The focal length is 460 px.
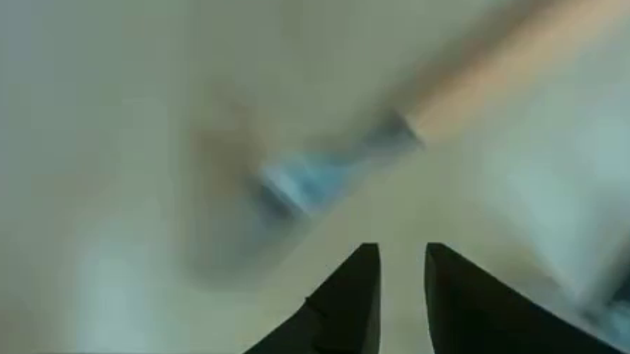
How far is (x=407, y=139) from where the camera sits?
0.554 ft

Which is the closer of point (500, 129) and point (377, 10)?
point (377, 10)

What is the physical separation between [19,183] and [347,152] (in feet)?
0.344

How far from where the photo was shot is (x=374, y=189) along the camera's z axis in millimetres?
179

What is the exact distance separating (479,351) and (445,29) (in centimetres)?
11.5

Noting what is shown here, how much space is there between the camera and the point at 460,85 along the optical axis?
0.161 meters

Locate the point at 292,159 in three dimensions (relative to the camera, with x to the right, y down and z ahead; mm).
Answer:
(-7, -6, 163)

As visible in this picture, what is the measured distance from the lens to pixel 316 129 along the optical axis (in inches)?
6.24

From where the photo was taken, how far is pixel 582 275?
25.1 centimetres

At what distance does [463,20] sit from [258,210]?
98 millimetres

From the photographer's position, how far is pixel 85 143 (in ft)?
0.474

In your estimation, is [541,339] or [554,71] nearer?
[541,339]

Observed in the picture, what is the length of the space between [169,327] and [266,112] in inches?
4.19

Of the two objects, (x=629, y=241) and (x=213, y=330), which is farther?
(x=629, y=241)

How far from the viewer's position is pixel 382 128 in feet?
0.539

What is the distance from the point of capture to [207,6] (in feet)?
0.425

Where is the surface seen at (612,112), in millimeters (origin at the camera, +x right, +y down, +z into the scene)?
(127, -28, 184)
